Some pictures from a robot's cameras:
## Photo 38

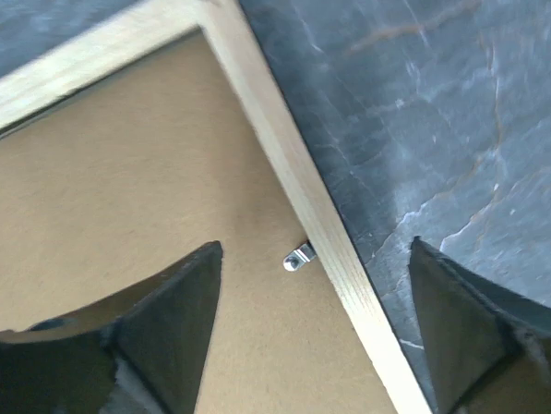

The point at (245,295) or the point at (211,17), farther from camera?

That's the point at (245,295).

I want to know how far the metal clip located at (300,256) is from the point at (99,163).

Best guess: 9.7cm.

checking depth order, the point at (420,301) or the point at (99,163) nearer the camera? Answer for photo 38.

The point at (420,301), by the look of it.

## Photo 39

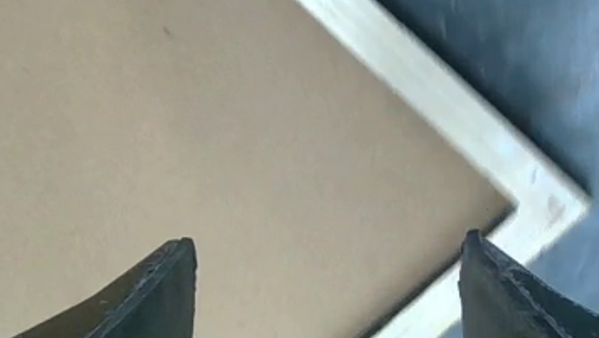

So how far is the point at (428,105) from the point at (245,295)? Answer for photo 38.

My estimate is 12.0cm.

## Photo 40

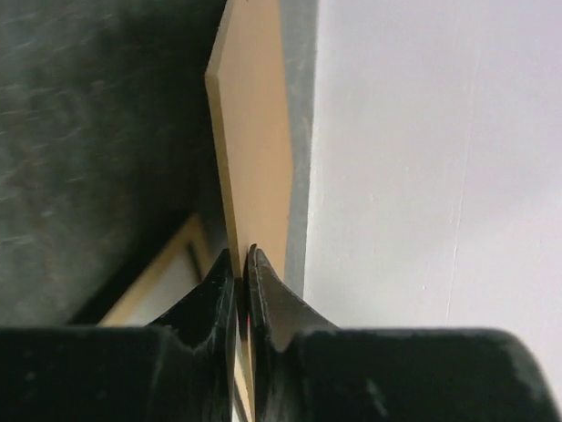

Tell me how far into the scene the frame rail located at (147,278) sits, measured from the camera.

The depth is 24.9cm.

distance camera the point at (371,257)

Estimated at 68.9cm.

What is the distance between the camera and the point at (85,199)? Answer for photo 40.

It's 22.1cm away.

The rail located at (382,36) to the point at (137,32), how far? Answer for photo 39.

It's about 8.5cm.

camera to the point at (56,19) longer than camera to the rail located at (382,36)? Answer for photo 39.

yes

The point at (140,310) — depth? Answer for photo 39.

It's about 10.5cm away.

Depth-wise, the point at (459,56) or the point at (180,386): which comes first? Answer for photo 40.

The point at (180,386), I think.

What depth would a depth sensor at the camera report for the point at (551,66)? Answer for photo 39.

Its depth is about 21.5cm.

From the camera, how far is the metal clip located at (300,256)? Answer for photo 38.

Its depth is about 18.4cm.

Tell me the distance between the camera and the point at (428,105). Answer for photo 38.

Approximately 16.4cm.

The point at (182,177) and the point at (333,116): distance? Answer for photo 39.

Looks like 6.1cm.

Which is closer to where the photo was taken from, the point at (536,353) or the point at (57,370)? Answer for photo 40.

It's the point at (57,370).

